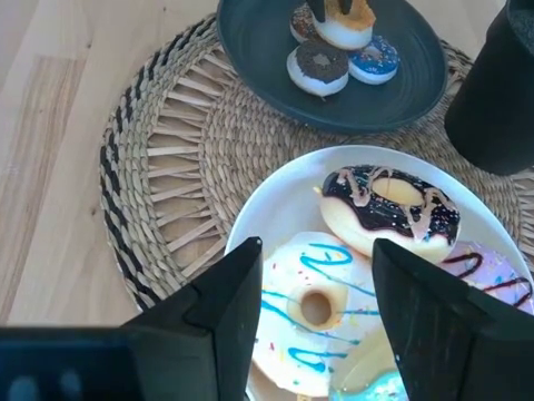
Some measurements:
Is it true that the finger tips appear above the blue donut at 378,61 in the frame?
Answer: No.
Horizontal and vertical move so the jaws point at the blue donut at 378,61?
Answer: Adjust 6.4 centimeters right and 5.6 centimeters up.
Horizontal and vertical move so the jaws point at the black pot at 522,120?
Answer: Adjust 14.9 centimeters right and 1.9 centimeters up.
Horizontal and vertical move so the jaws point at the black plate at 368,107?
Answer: Adjust 5.4 centimeters right and 2.2 centimeters up.
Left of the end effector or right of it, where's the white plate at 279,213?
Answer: For the white plate at 279,213, it's left.
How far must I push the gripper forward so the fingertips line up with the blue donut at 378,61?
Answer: Around 22.3 centimeters to go.
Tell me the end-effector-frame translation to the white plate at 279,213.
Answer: You'd move 1.6 centimeters left, 3.4 centimeters down and 11.7 centimeters forward.
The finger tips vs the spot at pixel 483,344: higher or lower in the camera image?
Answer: In the camera image, the finger tips appear higher than the spot at pixel 483,344.
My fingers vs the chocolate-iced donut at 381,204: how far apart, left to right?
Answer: Roughly 3.8 centimeters right.
